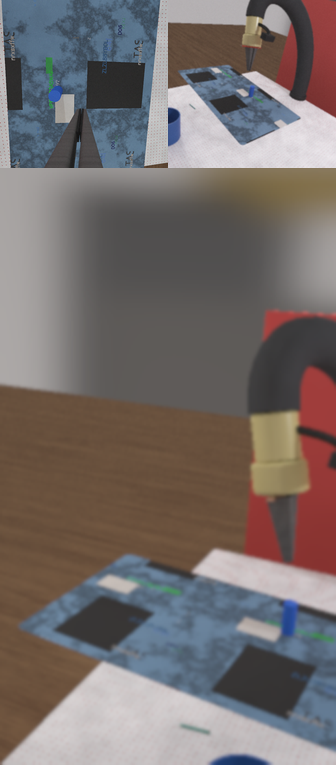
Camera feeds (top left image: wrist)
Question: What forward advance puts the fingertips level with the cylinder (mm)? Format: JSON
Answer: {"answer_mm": 81}

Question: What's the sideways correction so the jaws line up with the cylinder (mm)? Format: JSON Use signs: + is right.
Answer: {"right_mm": -52}

